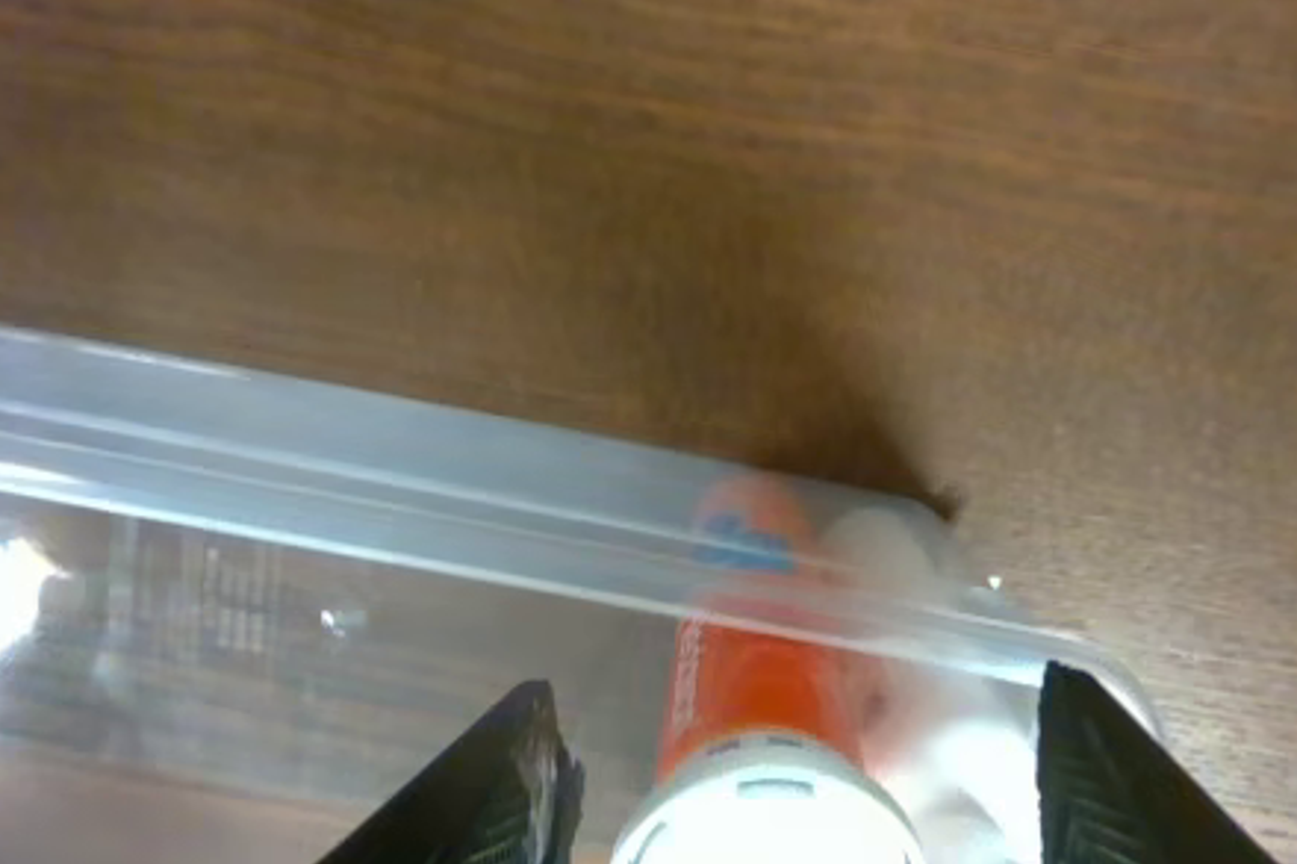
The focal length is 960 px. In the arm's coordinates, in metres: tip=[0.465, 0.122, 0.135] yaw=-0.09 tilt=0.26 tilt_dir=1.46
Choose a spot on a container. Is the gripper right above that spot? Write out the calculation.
Container: pixel (201, 576)
Where the gripper would land: (760, 433)
Gap right in the image ≈ -0.141 m
Gap up in the image ≈ -0.039 m
Image right, in the arm's axes = (cos(yaw), sin(yaw)) = (cos(-0.09), sin(-0.09)) = (0.996, -0.090)
Image up, in the arm's axes = (-sin(yaw), cos(yaw)) = (0.090, 0.996)
Move = gap right × image right + gap up × image up = -0.141 × (0.996, -0.090) + (-0.039) × (0.090, 0.996) = (-0.144, -0.026) m
New position = tip + move = (0.465, 0.122) + (-0.144, -0.026) = (0.321, 0.096) m
Length of the move = √((-0.144)² + (-0.026)²) = 0.146 m
Lined up (within 0.02 m)? 0.146 ≥ 0.02, so no
